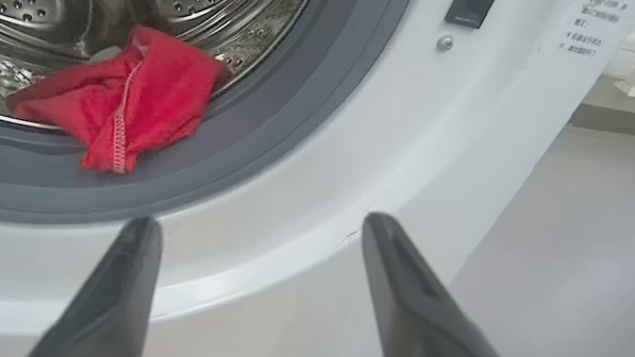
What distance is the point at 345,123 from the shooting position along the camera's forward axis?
11.66 inches

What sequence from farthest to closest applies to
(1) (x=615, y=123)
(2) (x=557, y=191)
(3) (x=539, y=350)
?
(1) (x=615, y=123) > (2) (x=557, y=191) > (3) (x=539, y=350)

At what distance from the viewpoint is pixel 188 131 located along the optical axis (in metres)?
0.298

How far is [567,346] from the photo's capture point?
779mm

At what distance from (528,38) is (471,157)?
0.075 m

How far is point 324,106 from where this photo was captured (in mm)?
279

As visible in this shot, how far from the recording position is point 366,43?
261mm

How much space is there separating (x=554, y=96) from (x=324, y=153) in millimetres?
134

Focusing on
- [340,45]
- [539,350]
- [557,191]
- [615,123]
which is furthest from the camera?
[615,123]

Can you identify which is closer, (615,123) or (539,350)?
(539,350)

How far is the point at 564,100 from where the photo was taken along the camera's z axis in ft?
1.019

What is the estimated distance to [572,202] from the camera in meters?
1.115

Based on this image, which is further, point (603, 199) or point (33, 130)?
point (603, 199)

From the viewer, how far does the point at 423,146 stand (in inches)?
12.48

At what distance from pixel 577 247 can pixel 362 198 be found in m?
0.802

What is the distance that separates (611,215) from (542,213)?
17.3 cm

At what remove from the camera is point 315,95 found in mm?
274

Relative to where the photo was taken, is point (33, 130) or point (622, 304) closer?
point (33, 130)

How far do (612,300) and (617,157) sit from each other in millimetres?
578

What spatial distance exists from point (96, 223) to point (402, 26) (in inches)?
7.94

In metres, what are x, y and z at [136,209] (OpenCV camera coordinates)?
(-0.103, 0.018, 0.289)

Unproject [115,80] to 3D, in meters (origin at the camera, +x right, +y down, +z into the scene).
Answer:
(-0.121, -0.059, 0.296)

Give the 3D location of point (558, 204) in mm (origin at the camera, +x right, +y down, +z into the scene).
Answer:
(480, 51, 1092)
